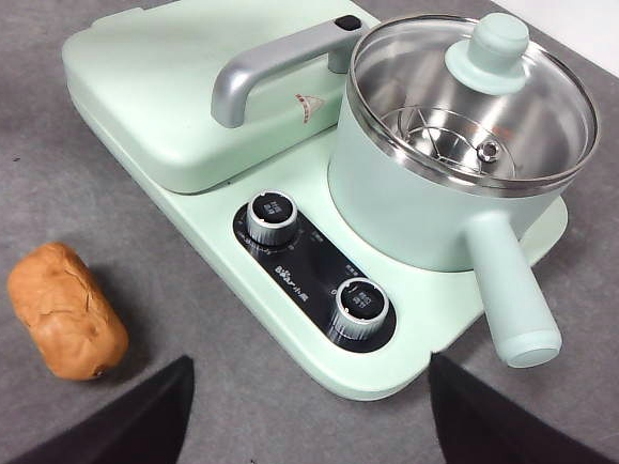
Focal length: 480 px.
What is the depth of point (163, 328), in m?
0.340
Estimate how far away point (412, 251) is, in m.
0.320
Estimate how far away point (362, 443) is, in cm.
31.5
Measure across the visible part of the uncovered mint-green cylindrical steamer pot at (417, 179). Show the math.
Actual size: about 14.6 cm
Edges: (331, 158), (555, 198)
Size in pixels = sqrt((555 - 331)^2 + (198 - 158)^2) = 228 px
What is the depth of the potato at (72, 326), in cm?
30.7
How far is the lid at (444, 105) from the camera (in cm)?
30.5
